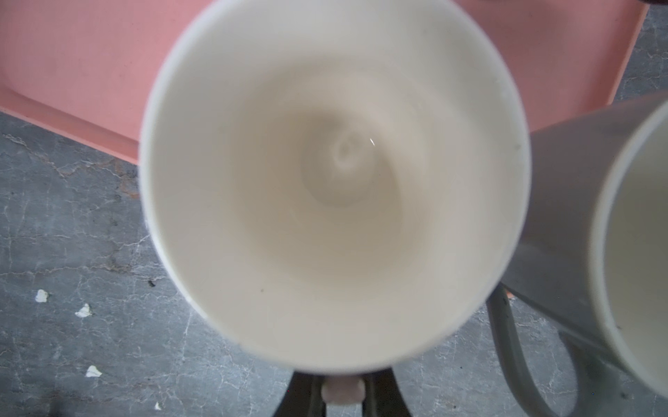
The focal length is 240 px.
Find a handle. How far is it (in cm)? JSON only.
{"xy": [343, 389], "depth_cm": 6.5}
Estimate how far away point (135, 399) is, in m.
0.166
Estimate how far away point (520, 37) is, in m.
0.153
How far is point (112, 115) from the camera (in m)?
0.152
